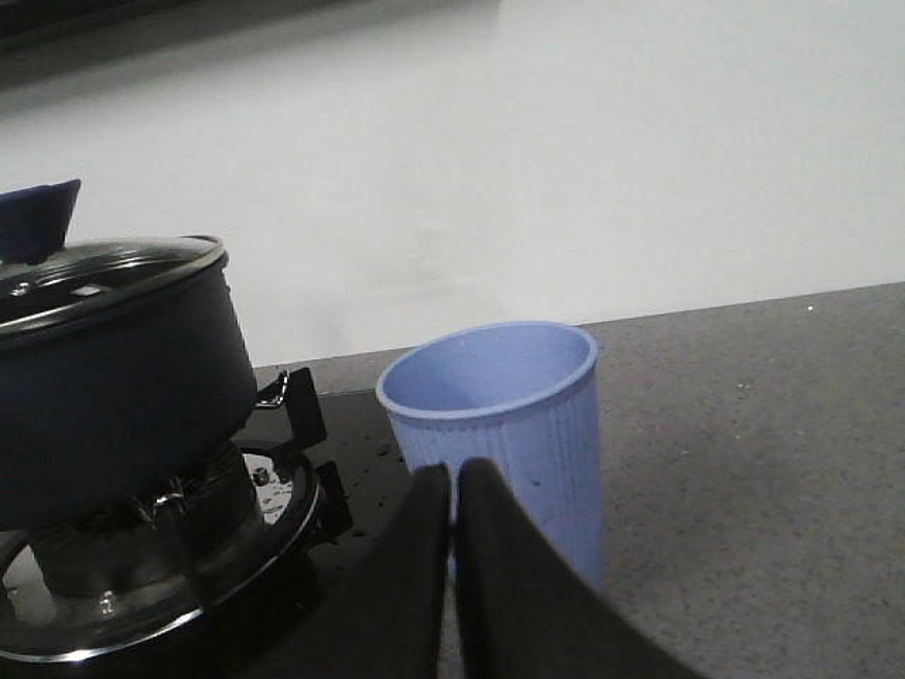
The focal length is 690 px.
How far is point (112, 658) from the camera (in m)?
0.299
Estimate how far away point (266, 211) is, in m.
0.611
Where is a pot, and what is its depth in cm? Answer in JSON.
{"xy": [113, 381], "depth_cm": 27.7}
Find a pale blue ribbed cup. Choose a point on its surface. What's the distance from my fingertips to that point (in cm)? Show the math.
Where the fingertips would meet: pixel (462, 512), depth ≈ 11.7 cm
Pale blue ribbed cup: pixel (495, 425), depth ≈ 21.9 cm
Ahead = object depth - fingertip depth = 21.9 - 11.7 = 10.2 cm
Right of the fingertips ≈ 1.1 cm
Down from the fingertips ≈ 0.0 cm
Straight-line distance = √(ahead² + right² + down²) = √(10.2² + 1.1² + 0.0²) = 10.3 cm
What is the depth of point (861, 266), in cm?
55.7
